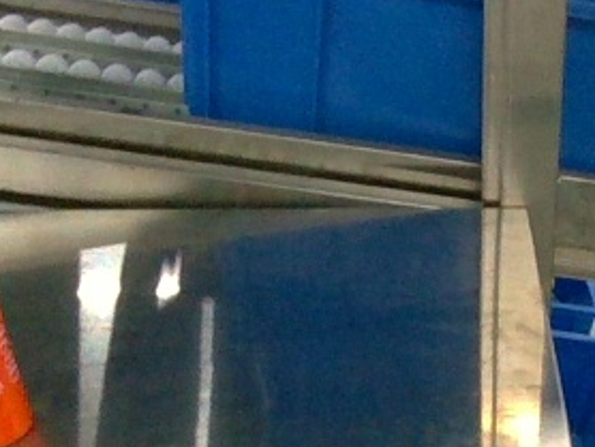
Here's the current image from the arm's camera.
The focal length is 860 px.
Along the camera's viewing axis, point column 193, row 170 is 78.6 cm out.
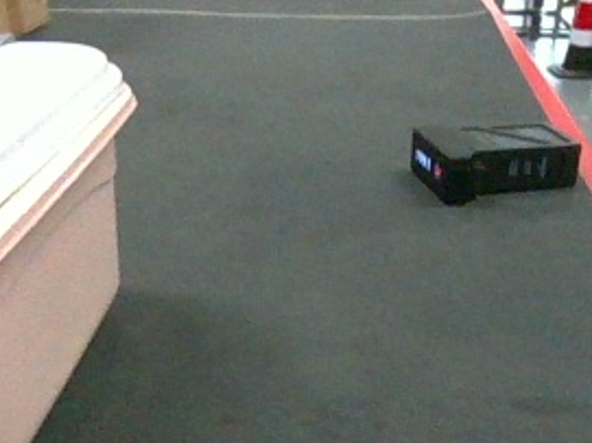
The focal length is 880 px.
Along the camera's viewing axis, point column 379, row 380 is 51.6 cm out.
